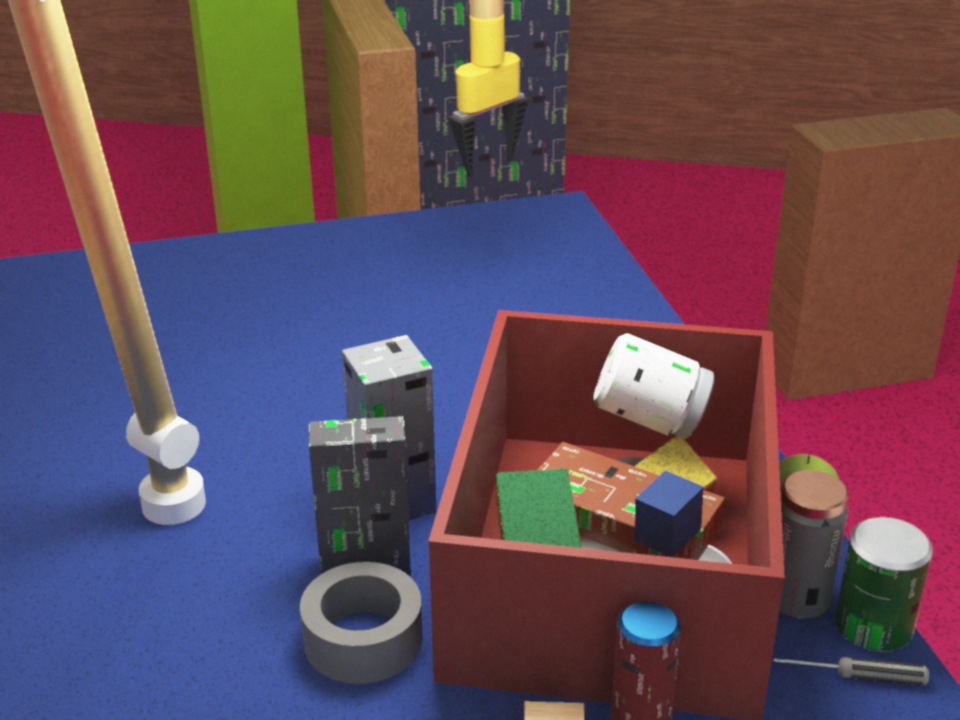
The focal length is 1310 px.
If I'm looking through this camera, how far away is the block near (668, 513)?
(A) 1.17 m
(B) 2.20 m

A

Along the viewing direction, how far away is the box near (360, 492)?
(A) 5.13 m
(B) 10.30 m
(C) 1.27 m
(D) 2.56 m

C

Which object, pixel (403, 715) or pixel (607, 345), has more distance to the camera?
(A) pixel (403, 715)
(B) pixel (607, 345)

B

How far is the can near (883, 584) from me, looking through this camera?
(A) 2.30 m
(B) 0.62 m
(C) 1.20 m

C

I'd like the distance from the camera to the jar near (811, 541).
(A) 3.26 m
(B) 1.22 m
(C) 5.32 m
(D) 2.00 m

B

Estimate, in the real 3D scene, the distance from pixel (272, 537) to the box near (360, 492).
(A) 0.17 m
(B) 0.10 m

A

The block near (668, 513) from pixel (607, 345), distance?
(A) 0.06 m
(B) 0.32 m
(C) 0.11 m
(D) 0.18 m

B

